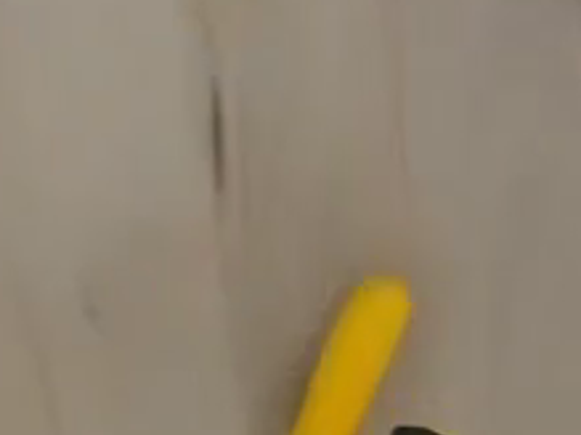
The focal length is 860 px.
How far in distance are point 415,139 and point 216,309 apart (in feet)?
0.206

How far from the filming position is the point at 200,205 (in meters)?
0.217

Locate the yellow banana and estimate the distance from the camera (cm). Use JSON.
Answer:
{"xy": [338, 399], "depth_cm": 21.3}

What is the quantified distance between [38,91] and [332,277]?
3.42 inches

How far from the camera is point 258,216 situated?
0.219 m

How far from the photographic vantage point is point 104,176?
214 millimetres

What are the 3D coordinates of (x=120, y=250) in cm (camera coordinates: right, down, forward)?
(-4.3, 0.8, 21.5)

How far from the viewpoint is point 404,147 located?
0.223 meters

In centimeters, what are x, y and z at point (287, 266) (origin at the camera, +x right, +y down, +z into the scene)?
(-0.1, 1.2, 22.0)

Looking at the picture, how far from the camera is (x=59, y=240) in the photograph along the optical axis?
21.3 cm

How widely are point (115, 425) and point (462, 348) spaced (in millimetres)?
89

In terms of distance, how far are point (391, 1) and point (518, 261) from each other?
0.228 feet

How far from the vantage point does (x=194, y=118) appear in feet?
0.712

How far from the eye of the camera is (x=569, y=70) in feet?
0.748

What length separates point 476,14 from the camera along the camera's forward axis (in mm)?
225
